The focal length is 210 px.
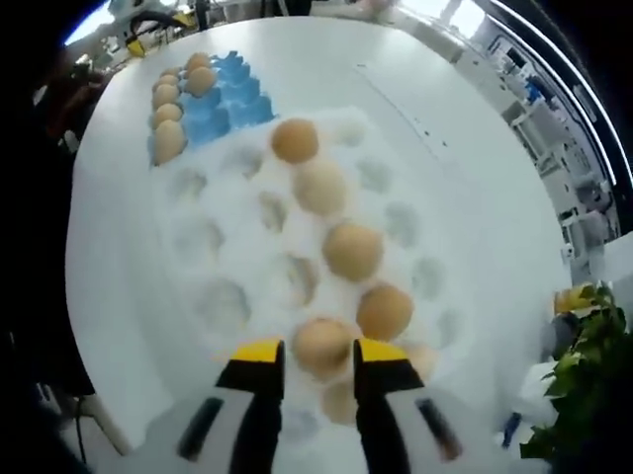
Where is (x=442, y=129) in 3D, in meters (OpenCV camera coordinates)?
(0.255, -0.235, 0.327)

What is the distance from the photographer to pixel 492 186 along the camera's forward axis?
30.6 cm

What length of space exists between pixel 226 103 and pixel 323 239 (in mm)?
221

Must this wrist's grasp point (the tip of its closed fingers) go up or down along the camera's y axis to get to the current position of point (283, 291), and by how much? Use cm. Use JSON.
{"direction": "up", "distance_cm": 1.9}

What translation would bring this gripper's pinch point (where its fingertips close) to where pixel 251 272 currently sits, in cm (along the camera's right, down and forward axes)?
(-6.2, -3.4, 2.4)

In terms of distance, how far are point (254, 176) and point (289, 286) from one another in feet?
0.34

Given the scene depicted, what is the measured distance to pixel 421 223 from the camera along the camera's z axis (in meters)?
0.23

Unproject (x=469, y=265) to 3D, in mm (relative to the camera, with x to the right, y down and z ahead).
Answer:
(201, 29, 225)

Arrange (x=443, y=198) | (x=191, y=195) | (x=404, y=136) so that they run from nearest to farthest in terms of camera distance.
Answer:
(x=191, y=195) < (x=443, y=198) < (x=404, y=136)

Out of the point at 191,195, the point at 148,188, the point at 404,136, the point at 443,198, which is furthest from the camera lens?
the point at 404,136

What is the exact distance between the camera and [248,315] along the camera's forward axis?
14.4cm

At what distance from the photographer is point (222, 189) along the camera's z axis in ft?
0.54

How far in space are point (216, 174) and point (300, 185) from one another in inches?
3.16

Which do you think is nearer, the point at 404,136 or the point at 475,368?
the point at 475,368

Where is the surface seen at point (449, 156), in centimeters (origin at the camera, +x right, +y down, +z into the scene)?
(23.4, -15.6, 29.5)

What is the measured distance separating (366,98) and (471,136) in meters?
0.29

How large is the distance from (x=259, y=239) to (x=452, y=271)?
8.67 inches

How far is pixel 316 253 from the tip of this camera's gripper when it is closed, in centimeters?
6.0

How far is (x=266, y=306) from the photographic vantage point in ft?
0.48

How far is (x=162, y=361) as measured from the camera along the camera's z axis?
0.13 meters

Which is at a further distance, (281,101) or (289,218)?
(281,101)

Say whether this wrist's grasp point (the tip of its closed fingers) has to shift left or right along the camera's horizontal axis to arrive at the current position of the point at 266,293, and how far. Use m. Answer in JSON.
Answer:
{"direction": "left", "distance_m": 0.050}

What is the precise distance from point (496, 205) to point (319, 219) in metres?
0.36

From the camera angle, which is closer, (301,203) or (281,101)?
(301,203)

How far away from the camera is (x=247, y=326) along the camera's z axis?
5.57 inches

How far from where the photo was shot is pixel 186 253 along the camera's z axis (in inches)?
5.74

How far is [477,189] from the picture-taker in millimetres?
285
